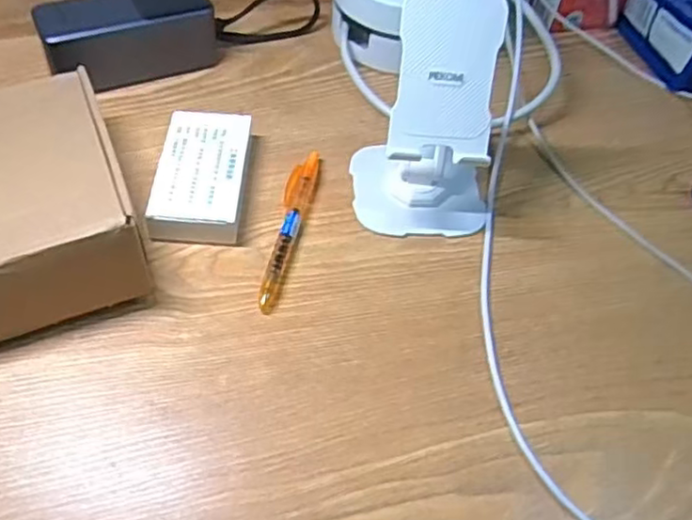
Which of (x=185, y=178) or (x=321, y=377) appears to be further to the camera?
(x=185, y=178)

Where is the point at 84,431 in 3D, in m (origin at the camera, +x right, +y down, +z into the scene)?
(-0.135, 0.088, 0.316)

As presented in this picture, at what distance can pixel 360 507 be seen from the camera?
30.7cm

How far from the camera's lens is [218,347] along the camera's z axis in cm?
35.6

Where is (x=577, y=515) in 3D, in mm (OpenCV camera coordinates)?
(112, 125, 316)

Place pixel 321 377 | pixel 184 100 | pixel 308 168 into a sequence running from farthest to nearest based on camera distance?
1. pixel 184 100
2. pixel 308 168
3. pixel 321 377

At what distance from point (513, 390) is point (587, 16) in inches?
15.71

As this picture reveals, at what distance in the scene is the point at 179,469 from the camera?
308 millimetres

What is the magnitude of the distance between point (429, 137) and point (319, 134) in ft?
0.388

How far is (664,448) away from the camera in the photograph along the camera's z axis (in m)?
0.347

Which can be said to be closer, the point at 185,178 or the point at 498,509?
the point at 498,509

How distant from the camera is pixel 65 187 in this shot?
0.354 m

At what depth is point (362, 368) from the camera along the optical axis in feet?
1.176

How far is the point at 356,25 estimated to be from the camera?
539 mm

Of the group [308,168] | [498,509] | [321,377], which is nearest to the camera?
[498,509]

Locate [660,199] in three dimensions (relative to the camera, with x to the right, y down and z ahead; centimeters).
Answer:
(21.6, -4.0, 47.7)

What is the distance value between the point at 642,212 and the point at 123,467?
0.377m

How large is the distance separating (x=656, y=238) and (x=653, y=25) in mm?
224

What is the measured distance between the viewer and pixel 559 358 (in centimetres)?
37.9

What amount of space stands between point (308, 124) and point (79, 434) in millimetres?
286

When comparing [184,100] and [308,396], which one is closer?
[308,396]

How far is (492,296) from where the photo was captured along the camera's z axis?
402 millimetres

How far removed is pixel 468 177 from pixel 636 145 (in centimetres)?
14.2
